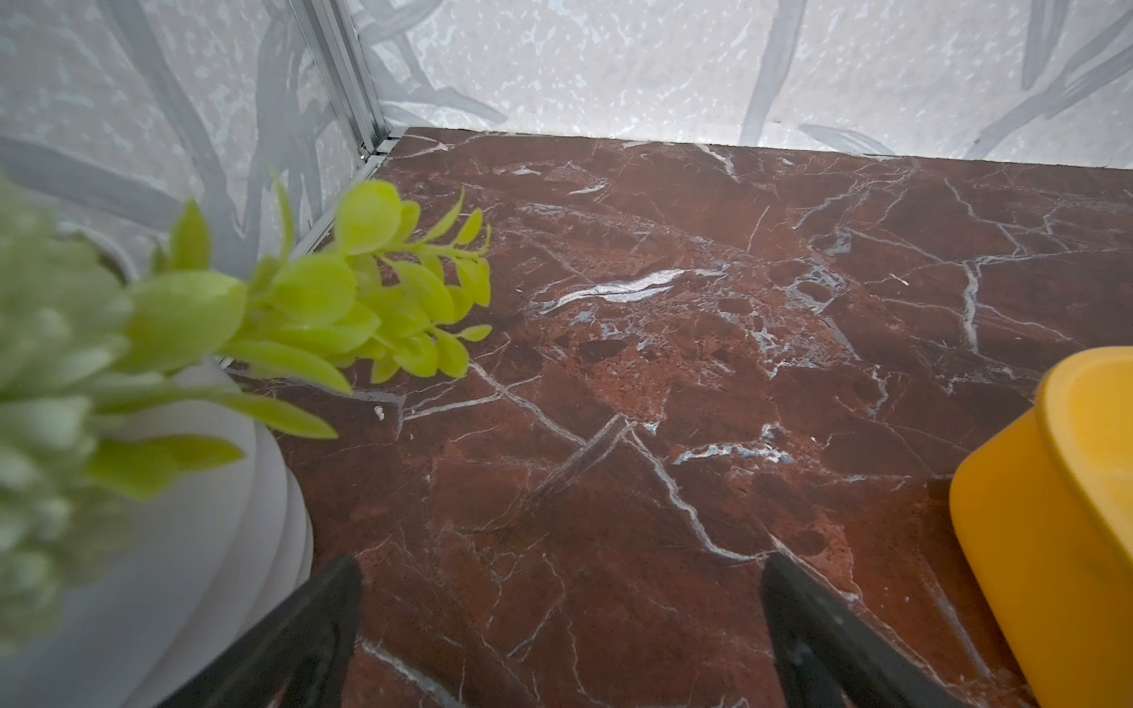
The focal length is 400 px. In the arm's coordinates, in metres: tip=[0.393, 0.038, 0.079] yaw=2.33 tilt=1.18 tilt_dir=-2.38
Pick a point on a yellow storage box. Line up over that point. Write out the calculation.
Yellow storage box: pixel (1024, 551)
Where the gripper would land: (564, 626)
Offset right in the picture ~ 0.151 m
Offset up in the picture ~ 0.014 m
Picture right, in the arm's axes = (cos(yaw), sin(yaw)) = (cos(2.33), sin(2.33)) = (-0.688, 0.725)
Picture up, in the arm's axes = (-sin(yaw), cos(yaw)) = (-0.725, -0.688)
Move = offset right * picture right + offset up * picture up = 0.151 * (-0.688, 0.725) + 0.014 * (-0.725, -0.688) = (-0.114, 0.100) m
Target = tip + move = (0.393, 0.038) + (-0.114, 0.100) = (0.279, 0.138) m
Length of the move = sqrt((-0.114)**2 + 0.100**2) = 0.152 m
Lined up to begin with (within 0.02 m)? 0.152 >= 0.02, so no
